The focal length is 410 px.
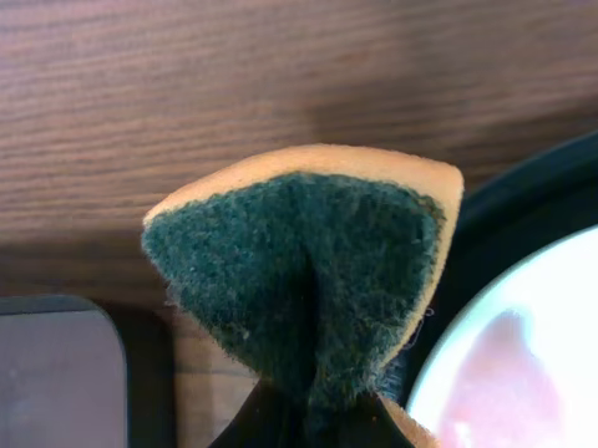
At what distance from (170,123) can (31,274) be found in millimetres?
96

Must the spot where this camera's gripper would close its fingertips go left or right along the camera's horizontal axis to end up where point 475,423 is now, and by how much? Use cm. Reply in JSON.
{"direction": "right", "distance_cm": 5.6}

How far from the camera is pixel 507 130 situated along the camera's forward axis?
15.6 centimetres

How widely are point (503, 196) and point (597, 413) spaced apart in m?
0.08

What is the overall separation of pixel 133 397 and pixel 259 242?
0.11 meters

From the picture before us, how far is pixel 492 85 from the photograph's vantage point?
15.9 centimetres

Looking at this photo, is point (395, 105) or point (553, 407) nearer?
point (553, 407)

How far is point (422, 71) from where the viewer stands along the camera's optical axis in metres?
0.17

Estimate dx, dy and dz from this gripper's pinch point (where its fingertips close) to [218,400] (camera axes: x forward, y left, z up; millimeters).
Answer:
(71, 35, -38)

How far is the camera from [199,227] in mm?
71

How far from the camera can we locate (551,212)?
0.14 metres

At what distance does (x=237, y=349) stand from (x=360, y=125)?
4.69 inches

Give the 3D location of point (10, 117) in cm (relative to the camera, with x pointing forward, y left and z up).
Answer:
(20.5, 14.4, 5.3)

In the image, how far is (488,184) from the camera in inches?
5.43

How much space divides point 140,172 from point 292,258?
13.6 cm

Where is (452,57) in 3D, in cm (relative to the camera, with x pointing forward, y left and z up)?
(16.4, -6.3, 6.9)

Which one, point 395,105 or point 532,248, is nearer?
point 532,248

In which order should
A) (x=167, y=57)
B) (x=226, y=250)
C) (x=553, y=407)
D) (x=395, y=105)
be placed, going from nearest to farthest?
(x=226, y=250) < (x=553, y=407) < (x=395, y=105) < (x=167, y=57)

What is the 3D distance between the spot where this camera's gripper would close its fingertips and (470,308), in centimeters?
6.5

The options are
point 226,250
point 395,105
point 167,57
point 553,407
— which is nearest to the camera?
point 226,250

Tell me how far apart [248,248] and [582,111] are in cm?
15.0

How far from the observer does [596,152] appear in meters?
0.13

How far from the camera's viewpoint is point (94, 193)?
190 millimetres

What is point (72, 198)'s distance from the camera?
19.2 centimetres

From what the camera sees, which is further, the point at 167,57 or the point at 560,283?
the point at 167,57

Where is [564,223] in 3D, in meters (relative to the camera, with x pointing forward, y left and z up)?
(0.134, -0.091, 0.000)

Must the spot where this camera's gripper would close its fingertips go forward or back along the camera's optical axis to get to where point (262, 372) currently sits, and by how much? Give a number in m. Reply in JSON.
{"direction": "back", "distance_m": 0.021}
